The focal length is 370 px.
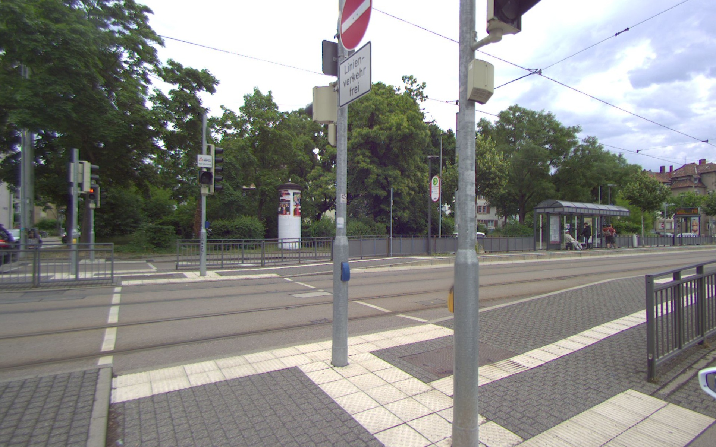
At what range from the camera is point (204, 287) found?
8.61 m

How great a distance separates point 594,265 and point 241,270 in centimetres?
1298

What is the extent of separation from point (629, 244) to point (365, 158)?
17.9 m

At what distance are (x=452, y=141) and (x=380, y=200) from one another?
2401 centimetres

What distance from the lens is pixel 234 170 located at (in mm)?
23754

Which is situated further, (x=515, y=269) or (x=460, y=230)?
(x=515, y=269)

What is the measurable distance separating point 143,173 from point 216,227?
8024 mm

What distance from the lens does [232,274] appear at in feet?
34.5

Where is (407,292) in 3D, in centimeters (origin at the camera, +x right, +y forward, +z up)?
(104, 822, -143)

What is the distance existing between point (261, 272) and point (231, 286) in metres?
2.38

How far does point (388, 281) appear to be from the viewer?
9871 millimetres

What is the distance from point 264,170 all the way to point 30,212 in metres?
14.0

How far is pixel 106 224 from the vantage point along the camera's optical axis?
2718 cm

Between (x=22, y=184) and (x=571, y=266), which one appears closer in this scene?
(x=571, y=266)

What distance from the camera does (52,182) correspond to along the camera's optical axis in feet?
65.5

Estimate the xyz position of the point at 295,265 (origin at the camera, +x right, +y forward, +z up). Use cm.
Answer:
(-221, 1249, -129)

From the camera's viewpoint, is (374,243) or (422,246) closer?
(374,243)

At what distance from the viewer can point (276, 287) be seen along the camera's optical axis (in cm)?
877

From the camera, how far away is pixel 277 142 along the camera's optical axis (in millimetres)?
28241

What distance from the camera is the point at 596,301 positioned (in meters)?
6.36

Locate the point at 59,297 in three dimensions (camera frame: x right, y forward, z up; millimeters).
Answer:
(-5838, 7123, -1324)

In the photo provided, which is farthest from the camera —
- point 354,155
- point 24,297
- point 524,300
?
point 354,155

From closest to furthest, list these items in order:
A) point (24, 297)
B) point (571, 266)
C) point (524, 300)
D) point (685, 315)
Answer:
point (685, 315) < point (524, 300) < point (24, 297) < point (571, 266)
